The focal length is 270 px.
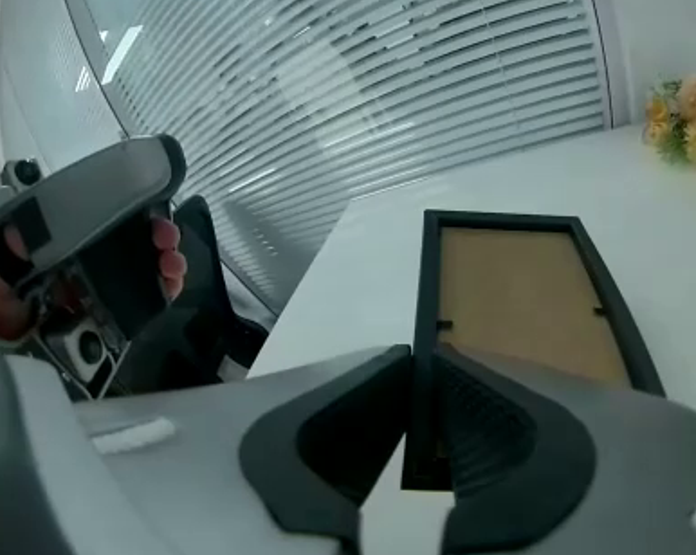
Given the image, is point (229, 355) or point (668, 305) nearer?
point (668, 305)

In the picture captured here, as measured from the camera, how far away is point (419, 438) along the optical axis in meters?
0.107

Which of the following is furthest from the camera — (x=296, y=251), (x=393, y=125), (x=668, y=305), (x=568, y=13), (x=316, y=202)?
(x=296, y=251)

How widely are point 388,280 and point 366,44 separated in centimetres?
37.4

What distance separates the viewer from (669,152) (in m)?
0.150

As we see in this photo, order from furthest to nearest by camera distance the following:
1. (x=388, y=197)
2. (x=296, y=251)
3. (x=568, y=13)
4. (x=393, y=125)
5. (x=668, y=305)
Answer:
(x=296, y=251)
(x=388, y=197)
(x=393, y=125)
(x=568, y=13)
(x=668, y=305)

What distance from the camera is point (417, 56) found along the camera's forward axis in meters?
0.323

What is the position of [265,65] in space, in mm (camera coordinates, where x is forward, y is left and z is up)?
(424, 180, 383)

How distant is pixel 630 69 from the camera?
7.02 inches

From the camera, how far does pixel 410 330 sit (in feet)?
0.835

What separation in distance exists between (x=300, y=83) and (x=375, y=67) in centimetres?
15.1

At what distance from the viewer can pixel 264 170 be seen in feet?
2.004

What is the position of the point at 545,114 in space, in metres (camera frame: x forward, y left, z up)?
(0.303, -0.308, 0.252)

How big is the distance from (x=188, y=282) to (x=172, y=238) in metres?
0.653

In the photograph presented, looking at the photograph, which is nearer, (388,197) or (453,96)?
(453,96)

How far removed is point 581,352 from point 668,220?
20.0cm

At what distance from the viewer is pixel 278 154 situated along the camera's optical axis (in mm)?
562

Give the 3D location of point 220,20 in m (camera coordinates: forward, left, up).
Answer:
(0.381, 0.286, 0.465)

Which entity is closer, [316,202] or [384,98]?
[384,98]

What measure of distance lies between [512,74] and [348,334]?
0.435m

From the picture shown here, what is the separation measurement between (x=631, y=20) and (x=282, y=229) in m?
0.855

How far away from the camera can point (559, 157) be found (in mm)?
283

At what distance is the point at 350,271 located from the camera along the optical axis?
377mm
